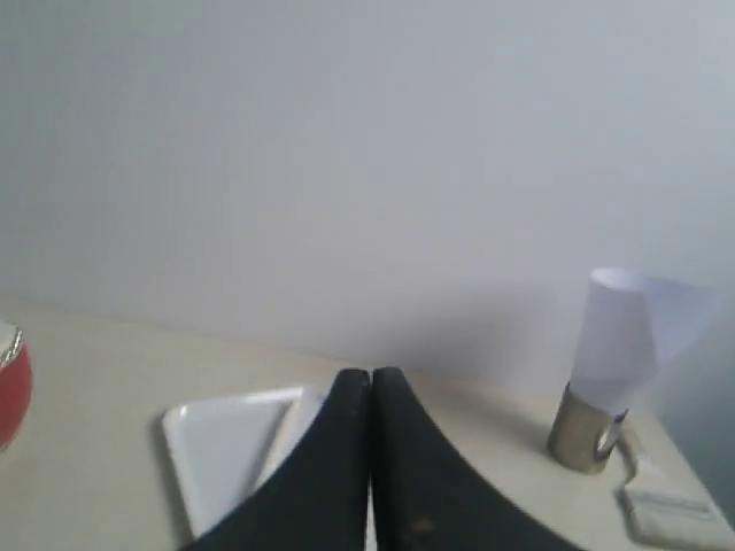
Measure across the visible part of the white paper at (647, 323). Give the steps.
Real size ≈ 13.5 cm
Endpoints: (631, 401), (658, 278)
Apparent size = sqrt((658 - 631)^2 + (401 - 278)^2) = 126 px
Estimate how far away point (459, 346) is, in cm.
75.9
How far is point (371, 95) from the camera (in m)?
0.642
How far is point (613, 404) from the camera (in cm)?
61.9
